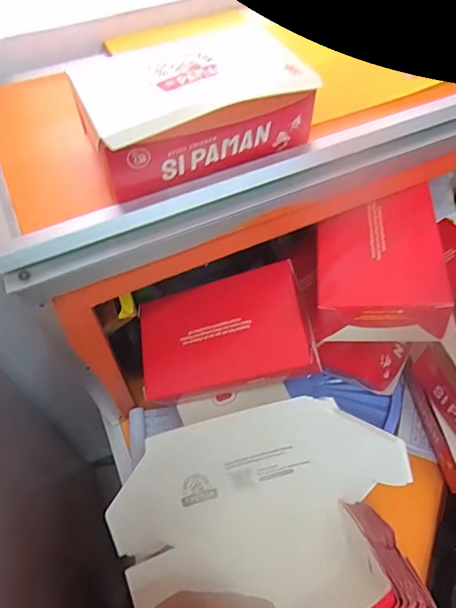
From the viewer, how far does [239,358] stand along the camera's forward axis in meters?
0.450

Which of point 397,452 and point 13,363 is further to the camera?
point 13,363

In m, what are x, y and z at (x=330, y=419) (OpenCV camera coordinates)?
(0.104, 0.118, 0.456)

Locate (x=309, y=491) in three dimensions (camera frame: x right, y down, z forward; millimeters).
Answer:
(85, 196, 467)

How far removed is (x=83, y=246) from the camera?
13.31 inches

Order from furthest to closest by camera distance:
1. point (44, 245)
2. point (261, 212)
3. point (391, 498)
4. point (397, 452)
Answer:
point (391, 498) → point (397, 452) → point (261, 212) → point (44, 245)

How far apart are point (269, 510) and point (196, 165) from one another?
0.349m

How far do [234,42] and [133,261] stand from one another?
199mm

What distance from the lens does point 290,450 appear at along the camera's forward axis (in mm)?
459

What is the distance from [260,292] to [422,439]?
29.5cm

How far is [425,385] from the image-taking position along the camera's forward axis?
1.661 feet

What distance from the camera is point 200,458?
458 mm

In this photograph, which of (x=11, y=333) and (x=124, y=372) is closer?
(x=124, y=372)

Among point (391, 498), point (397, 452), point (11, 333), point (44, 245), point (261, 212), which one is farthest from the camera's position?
point (11, 333)

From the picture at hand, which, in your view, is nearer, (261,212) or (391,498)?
(261,212)

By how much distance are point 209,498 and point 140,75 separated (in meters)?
0.399

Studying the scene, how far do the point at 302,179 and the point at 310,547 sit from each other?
36.4cm

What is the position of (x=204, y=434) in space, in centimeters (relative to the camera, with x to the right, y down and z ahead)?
(-2.4, 13.3, 45.5)

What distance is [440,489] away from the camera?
20.48 inches

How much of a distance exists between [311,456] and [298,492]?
41 millimetres

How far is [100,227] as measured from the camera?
13.43 inches

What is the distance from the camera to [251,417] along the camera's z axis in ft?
1.483

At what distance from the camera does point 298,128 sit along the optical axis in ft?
1.215
